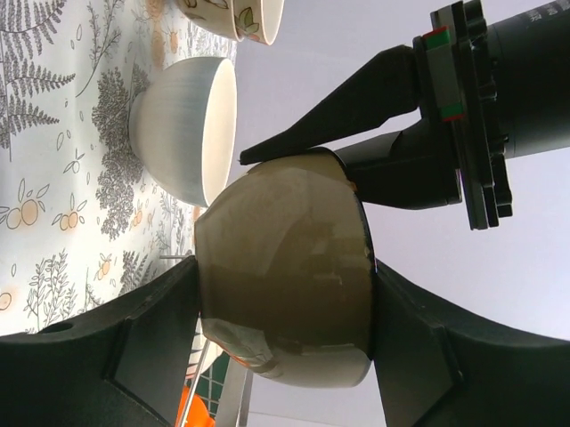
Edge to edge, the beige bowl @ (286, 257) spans 6.2 cm.
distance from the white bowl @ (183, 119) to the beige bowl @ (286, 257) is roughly 14.6 cm
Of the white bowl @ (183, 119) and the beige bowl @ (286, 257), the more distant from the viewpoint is the white bowl.
